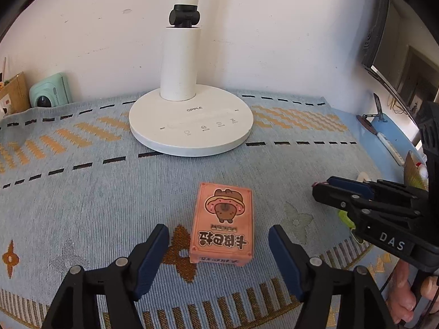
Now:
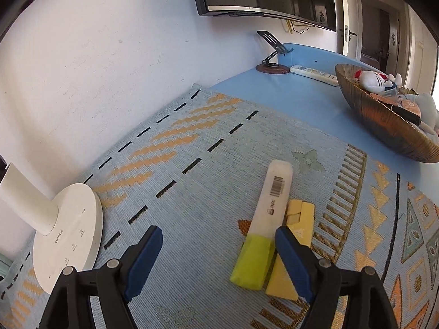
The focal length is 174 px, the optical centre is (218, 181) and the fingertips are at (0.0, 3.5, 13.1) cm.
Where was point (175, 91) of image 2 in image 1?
[308, 92]
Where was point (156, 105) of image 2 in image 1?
[293, 90]
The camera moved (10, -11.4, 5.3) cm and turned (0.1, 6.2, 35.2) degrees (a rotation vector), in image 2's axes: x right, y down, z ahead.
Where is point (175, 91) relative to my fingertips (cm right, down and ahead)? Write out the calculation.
Match in image 1: (308, 92)
Lens distortion: too large to triangulate
Depth by eye ≈ 28.3 cm
Right of the camera ≈ -8.0 cm
Down from the camera ≈ -16.7 cm
Offset = (right, down, depth) - fingertips = (-8.0, -16.7, 28.3) - (0.0, 3.5, 13.1) = (-8.0, -20.2, 15.2) cm
Between the fingers? no
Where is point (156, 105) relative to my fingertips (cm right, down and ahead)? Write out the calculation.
Match in image 1: (293, 90)
Lens distortion: too large to triangulate
Depth by eye ≈ 27.2 cm
Right of the camera ≈ -10.9 cm
Down from the camera ≈ -13.4 cm
Offset = (right, down, depth) - fingertips = (-10.9, -13.4, 27.2) - (0.0, 3.5, 13.1) = (-10.9, -16.9, 14.1) cm
Between the fingers? no
